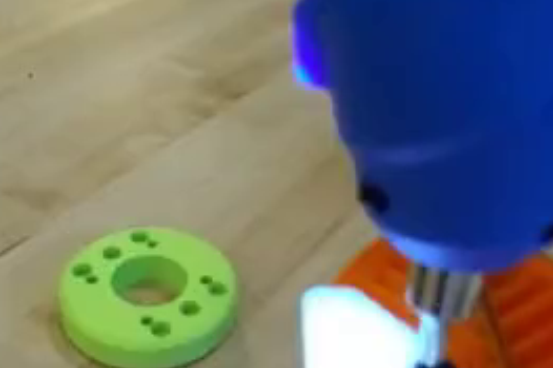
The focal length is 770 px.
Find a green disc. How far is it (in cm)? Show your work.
Pixel: (148, 282)
Opposite edges: (59, 298), (236, 298)
Apparent size = 236 - 59 = 177 px
Actual size ≈ 8.5 cm
Depth = focal length × actual size / apparent size = 770 × 8.5 / 177 = 37.0 cm
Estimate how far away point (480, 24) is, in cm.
8.4
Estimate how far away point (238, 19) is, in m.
0.698
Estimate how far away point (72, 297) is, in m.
0.371
